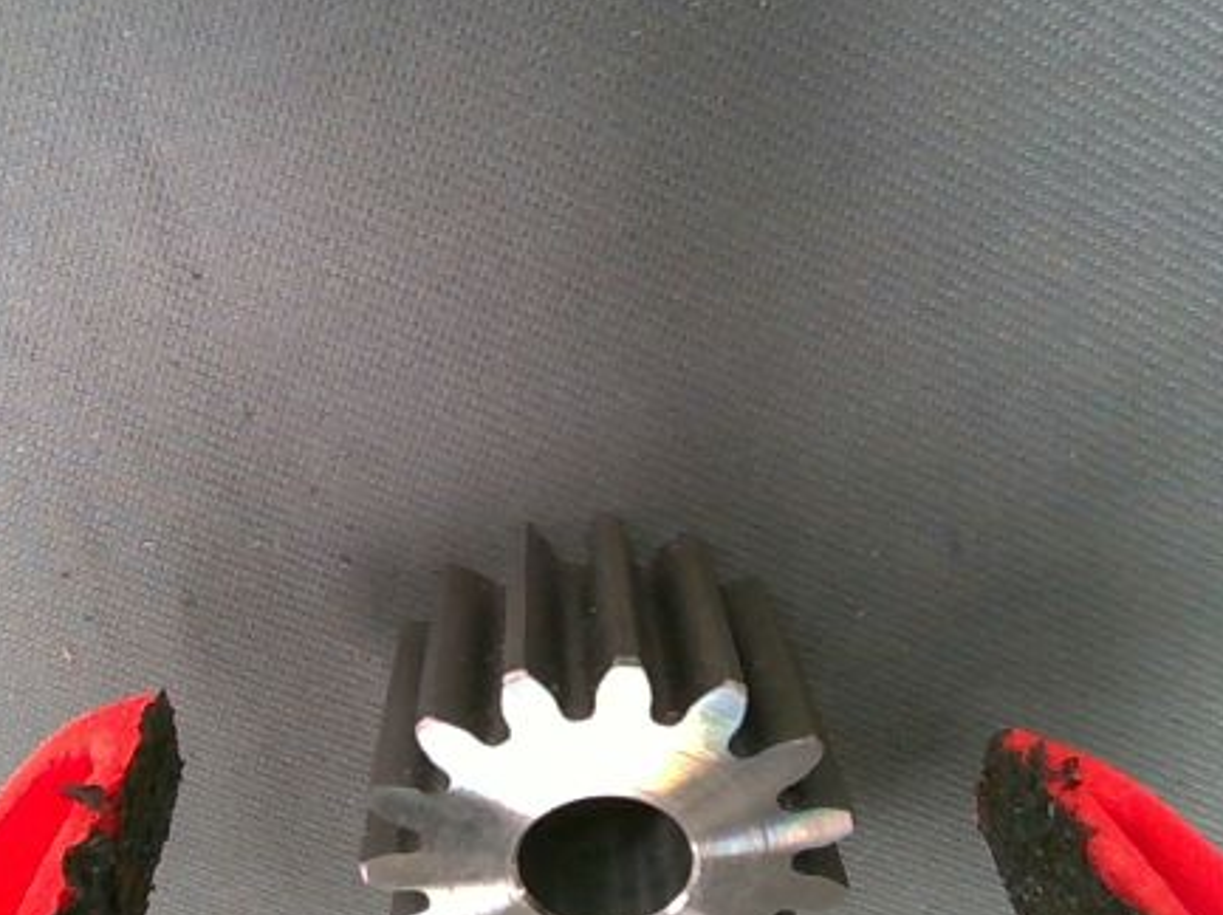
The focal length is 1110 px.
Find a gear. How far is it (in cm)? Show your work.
Position in the image: (608, 769)
Edge pixels: (378, 741), (850, 815)
Apparent span = √((850 − 378)² + (815 − 741)²) = 478 px
True span ≈ 4.0 cm
Distance = focal length × true span ÷ apparent span = 1110 × 4.0 ÷ 478 = 9.3 cm
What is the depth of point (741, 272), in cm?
9.8
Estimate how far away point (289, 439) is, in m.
0.106
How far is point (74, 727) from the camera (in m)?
0.089
